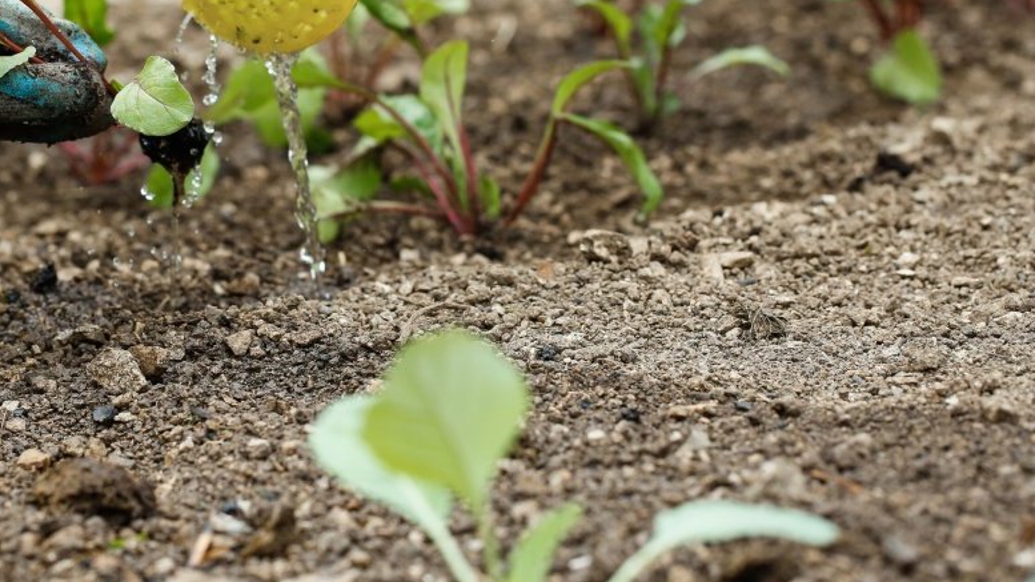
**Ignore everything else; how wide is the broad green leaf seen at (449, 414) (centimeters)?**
4.3 cm.

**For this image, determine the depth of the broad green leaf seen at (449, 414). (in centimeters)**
73.9 cm.

